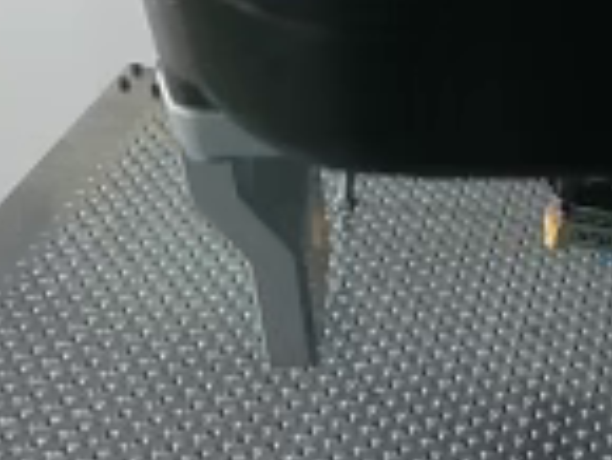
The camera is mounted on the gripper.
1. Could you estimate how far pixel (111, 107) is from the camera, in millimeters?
Roughly 1163 mm from the viewpoint.
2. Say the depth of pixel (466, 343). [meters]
Depth: 0.910 m.
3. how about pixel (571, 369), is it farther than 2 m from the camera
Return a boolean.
false
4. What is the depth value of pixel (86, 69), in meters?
Roughly 1.823 m from the viewpoint.
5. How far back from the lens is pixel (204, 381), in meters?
0.872 m from the camera.
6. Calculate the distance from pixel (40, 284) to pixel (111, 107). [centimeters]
Around 25.7 cm.
